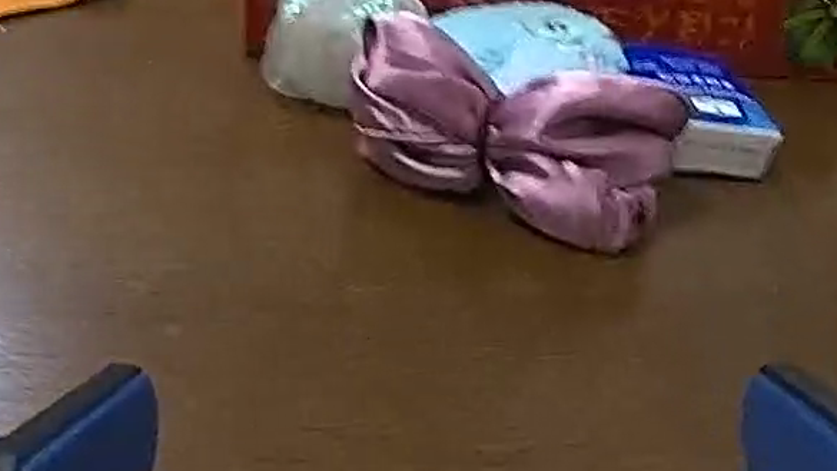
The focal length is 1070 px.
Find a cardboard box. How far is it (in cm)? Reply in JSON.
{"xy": [764, 10], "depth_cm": 49.5}
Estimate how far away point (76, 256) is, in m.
0.312
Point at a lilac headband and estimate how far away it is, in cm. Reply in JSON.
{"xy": [574, 152], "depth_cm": 34.8}
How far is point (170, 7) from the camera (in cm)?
48.6
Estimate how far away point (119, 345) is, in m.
0.280
